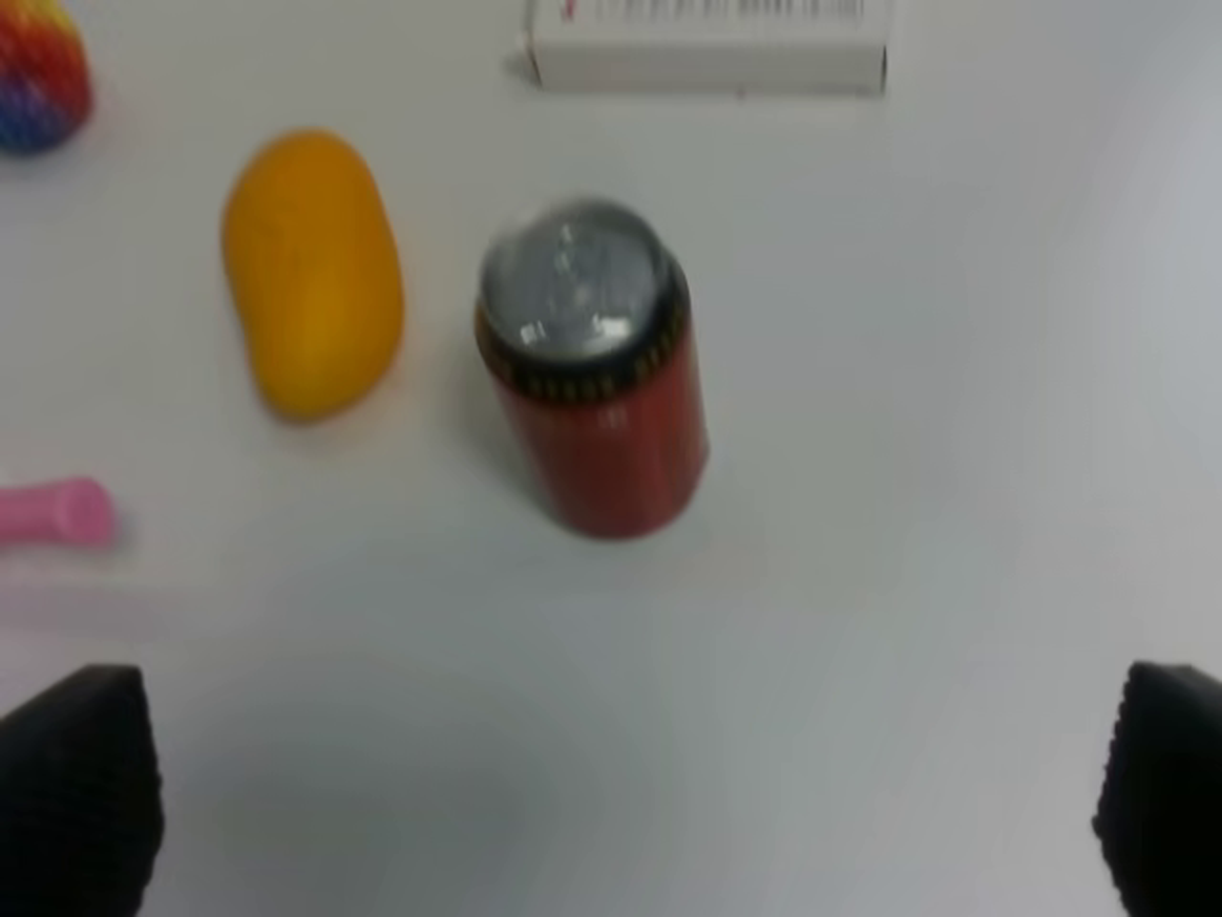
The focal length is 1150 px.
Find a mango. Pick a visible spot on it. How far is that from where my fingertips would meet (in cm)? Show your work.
Where the fingertips would meet: at (652, 761), depth: about 12.0 cm
Mango: at (308, 239), depth: about 42.1 cm
Forward = object depth - fingertip depth = 42.1 - 12.0 = 30.1 cm
Right of the fingertips: about -11.3 cm
Down from the fingertips: about -11.3 cm
Distance = sqrt(forward^2 + right^2 + down^2) = sqrt(30.1^2 + (-11.3)^2 + (-11.3)^2) = 34.1 cm
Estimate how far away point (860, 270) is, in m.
0.447
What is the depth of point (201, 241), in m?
0.501
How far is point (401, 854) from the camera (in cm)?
36.9
